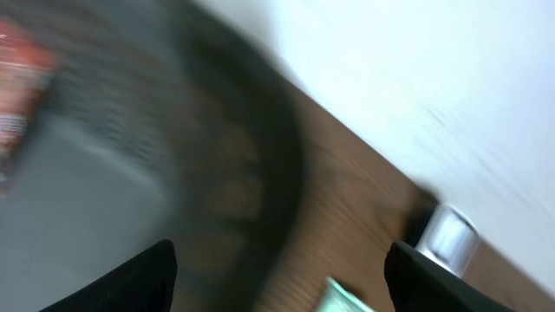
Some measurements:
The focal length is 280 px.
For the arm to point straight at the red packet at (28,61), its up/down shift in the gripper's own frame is 4.7 centimeters up.
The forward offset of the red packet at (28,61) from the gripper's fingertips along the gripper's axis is 13.2 centimeters.
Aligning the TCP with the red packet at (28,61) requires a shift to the left.
